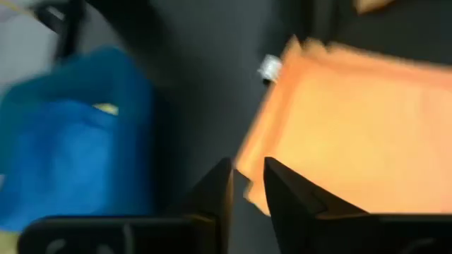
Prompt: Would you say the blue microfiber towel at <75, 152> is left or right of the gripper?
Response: Hmm, left.

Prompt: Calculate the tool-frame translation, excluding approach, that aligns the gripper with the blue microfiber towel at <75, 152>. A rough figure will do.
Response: It's 17 cm left and 5 cm down.

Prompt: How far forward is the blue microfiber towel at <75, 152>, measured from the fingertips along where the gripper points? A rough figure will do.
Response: Approximately 12 cm.

